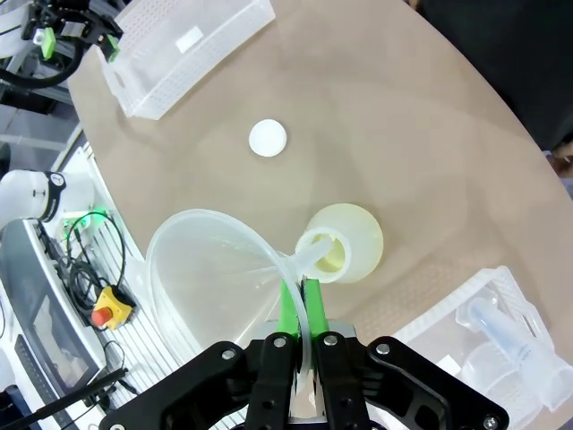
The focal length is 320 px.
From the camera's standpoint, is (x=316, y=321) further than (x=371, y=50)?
No

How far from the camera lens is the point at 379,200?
41.8 centimetres

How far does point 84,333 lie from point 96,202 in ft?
1.14

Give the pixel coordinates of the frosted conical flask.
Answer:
[356, 237]

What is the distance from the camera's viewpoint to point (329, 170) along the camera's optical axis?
1.431ft

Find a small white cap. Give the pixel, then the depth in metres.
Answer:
[268, 139], 0.452 metres

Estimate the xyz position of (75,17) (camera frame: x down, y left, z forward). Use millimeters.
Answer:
(-261, 273, 294)

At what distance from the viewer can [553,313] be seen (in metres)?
0.34

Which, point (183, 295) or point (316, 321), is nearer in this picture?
point (316, 321)

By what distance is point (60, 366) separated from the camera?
0.73m

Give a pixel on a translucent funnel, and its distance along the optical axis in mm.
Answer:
(210, 268), 176 mm

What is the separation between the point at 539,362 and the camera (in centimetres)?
19.1

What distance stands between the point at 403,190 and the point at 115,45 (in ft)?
1.38

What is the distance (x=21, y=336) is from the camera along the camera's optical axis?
2.671 ft

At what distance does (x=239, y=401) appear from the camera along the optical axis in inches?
3.84

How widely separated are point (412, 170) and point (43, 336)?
1.08 metres

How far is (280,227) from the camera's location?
1.496 feet

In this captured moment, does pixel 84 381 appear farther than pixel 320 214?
Yes

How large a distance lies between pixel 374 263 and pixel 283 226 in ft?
0.45

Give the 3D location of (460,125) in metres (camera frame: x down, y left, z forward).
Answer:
(-0.128, -0.233, 0.385)
